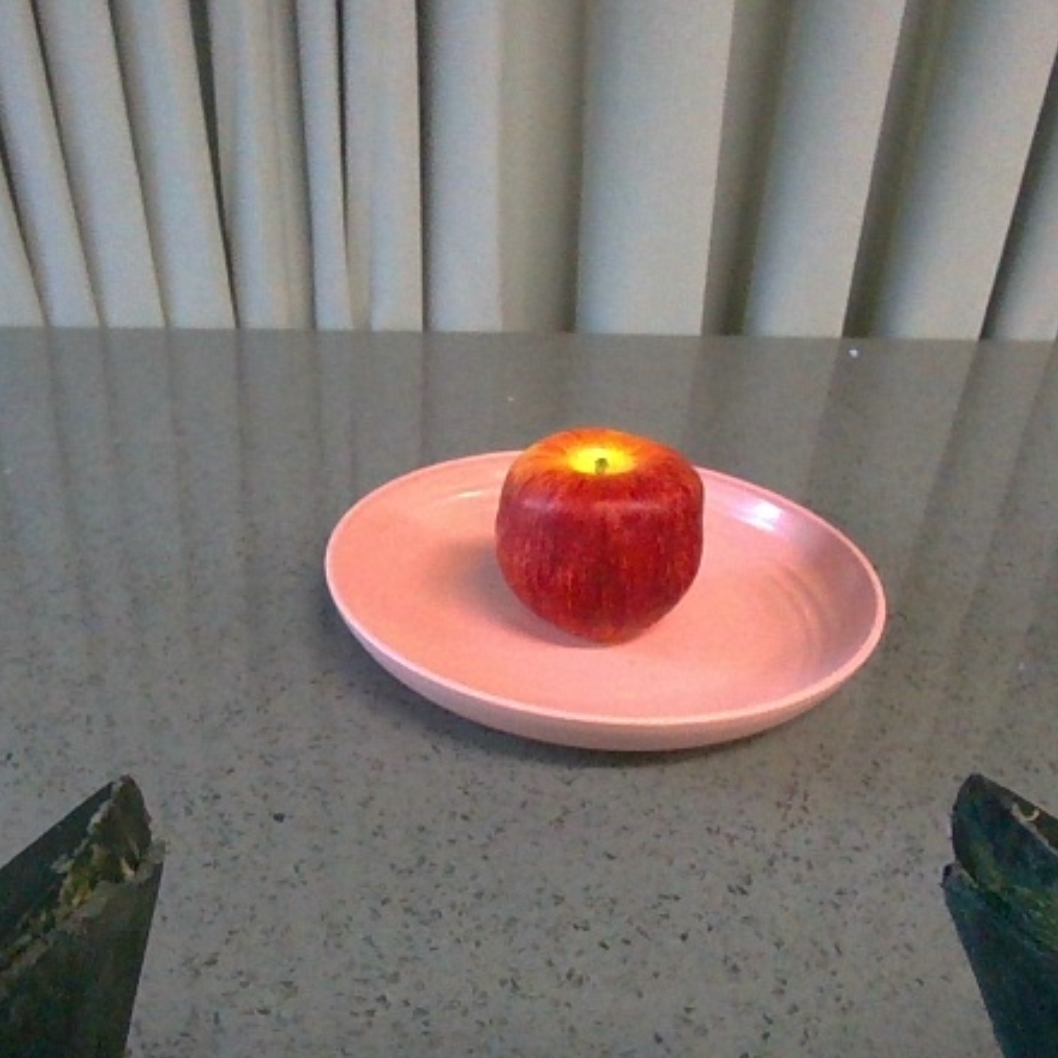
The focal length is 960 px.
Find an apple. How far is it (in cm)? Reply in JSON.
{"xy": [598, 536], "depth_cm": 30.4}
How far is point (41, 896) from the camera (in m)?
0.077
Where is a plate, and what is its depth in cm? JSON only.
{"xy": [773, 629], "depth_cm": 34.3}
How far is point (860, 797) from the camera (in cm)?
27.3
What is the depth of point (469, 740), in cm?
29.2
